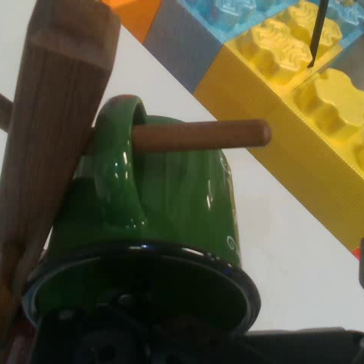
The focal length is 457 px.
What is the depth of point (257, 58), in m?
0.815
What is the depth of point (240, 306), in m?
0.180
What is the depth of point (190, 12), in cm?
81.6
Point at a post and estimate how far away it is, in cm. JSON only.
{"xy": [52, 136], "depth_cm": 13.9}
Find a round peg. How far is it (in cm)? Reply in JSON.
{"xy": [204, 134], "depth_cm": 14.5}
